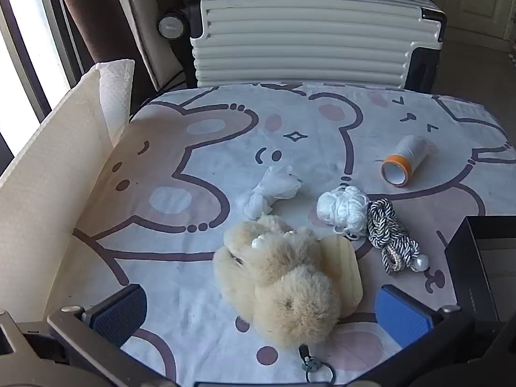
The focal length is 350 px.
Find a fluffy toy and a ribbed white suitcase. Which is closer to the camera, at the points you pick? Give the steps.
Fluffy toy: at (271, 277), depth ≈ 30.7 cm
Ribbed white suitcase: at (252, 27), depth ≈ 56.3 cm
Depths: 30.7 < 56.3
Closer to the camera: fluffy toy
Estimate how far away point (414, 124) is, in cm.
56.2
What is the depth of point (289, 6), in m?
0.528
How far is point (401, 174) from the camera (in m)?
0.449
